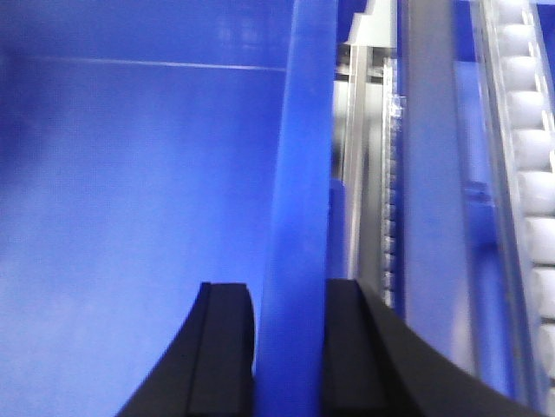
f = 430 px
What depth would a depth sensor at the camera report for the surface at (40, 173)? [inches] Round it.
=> I'd estimate 12 inches.
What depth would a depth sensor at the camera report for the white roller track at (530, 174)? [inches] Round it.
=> I'd estimate 12 inches.
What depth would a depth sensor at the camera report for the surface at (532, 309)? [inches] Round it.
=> I'd estimate 11 inches.
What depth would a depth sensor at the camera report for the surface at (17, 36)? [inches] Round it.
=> I'd estimate 13 inches.
